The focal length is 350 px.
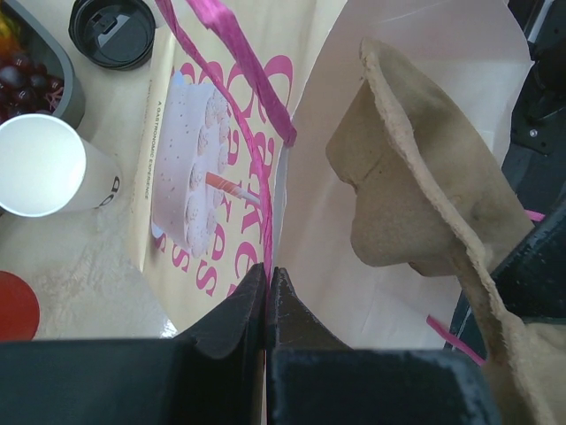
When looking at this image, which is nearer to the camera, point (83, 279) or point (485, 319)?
point (485, 319)

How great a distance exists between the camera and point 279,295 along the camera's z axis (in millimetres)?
105

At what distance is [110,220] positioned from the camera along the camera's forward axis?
1.326 ft

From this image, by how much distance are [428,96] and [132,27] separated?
0.393 m

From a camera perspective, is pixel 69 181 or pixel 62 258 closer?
pixel 69 181

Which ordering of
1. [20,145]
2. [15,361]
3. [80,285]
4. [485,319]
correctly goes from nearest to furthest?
[15,361]
[485,319]
[20,145]
[80,285]

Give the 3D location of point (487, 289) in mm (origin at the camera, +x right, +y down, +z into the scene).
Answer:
(53, 20, 92)

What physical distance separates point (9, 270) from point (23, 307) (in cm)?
5.4

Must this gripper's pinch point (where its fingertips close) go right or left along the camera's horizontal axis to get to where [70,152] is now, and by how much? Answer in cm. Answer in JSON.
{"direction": "left", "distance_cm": 18.5}

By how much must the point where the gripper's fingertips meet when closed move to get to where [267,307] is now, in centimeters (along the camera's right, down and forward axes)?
(0.2, 0.2, -4.9)

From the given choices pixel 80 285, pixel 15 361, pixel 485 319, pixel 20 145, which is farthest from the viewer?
pixel 80 285

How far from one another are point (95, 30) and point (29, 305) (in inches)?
12.69

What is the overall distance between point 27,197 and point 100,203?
0.078 meters

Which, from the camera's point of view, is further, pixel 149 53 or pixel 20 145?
pixel 149 53

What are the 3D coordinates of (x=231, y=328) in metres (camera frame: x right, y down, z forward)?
(-0.013, 0.026, 0.081)

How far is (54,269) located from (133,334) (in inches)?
4.71

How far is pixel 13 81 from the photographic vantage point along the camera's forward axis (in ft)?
1.103

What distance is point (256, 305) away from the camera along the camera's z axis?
9.7cm

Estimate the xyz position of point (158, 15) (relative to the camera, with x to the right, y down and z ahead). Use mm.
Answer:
(-159, -244, 417)

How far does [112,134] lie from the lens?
0.409 meters

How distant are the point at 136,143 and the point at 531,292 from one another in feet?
1.362

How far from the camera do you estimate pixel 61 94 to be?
37.7cm

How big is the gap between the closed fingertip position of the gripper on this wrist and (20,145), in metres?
0.287

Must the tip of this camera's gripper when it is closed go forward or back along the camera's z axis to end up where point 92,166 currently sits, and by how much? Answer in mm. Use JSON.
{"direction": "forward", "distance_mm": 168}

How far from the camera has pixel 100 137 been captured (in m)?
0.408

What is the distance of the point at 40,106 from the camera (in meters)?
0.366

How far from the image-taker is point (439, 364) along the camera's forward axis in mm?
32
